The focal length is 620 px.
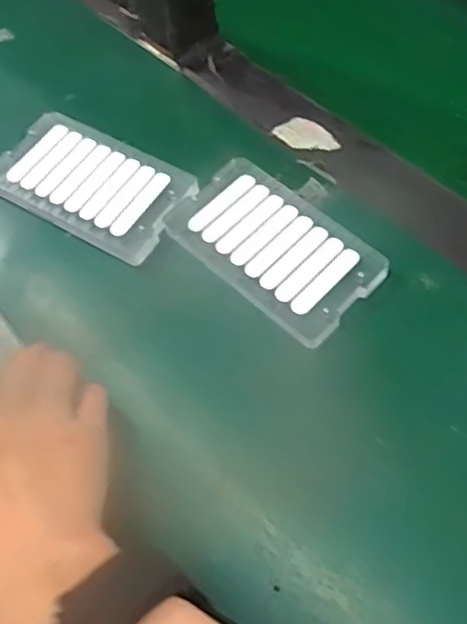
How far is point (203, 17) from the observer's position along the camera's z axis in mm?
442

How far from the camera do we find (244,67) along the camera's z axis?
1.450 ft

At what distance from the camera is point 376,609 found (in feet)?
0.898

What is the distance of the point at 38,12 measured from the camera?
0.508 metres

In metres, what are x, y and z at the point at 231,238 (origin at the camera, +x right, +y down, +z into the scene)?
(0.001, -0.043, 0.367)

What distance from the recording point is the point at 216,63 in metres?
0.447

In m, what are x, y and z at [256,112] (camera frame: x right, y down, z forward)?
(0.017, -0.136, 0.421)

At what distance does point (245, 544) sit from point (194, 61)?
33.0cm

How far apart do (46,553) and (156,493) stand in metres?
0.076

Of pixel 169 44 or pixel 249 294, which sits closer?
pixel 249 294

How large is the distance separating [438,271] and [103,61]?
11.57 inches

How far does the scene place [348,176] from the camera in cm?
39.0

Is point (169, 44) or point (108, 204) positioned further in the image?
point (169, 44)

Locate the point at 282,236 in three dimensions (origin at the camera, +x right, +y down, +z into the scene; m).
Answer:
(0.031, -0.045, 0.362)

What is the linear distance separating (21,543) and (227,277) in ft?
0.571

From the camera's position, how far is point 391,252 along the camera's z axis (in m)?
0.356

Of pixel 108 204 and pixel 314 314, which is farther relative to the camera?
pixel 108 204

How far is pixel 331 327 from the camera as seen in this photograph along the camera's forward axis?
0.336 metres

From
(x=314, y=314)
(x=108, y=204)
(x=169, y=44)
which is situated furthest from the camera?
(x=169, y=44)

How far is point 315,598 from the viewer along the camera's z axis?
27.9 centimetres

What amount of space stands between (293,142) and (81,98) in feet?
0.544

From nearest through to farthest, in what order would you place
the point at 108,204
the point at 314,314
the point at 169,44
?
the point at 314,314 < the point at 108,204 < the point at 169,44

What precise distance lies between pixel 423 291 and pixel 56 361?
0.199 metres
